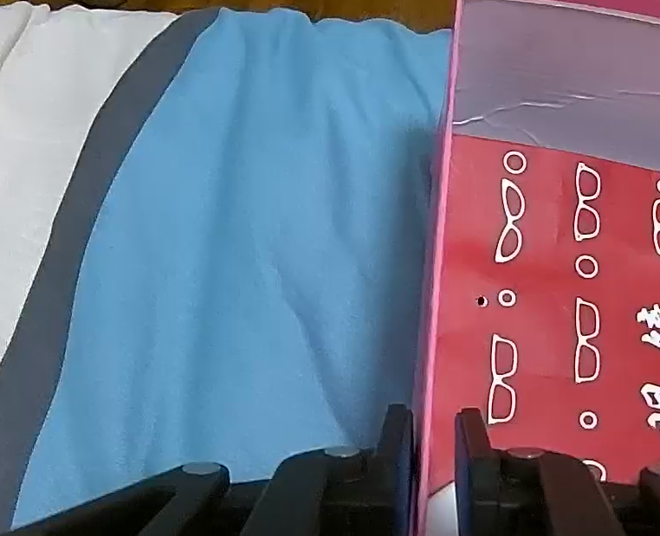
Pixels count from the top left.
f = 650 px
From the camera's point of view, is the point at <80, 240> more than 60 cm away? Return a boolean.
False

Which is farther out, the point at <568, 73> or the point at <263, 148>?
The point at <263, 148>

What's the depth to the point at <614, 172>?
Approximately 26.6 cm

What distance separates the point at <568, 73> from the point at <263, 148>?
Approximately 14.7 cm

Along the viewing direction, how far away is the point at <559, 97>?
Approximately 26.6 cm

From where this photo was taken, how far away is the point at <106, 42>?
Approximately 36.9 cm

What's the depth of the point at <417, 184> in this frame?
Approximately 29.9 cm

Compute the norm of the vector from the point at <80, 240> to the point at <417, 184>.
Approximately 15.8 cm

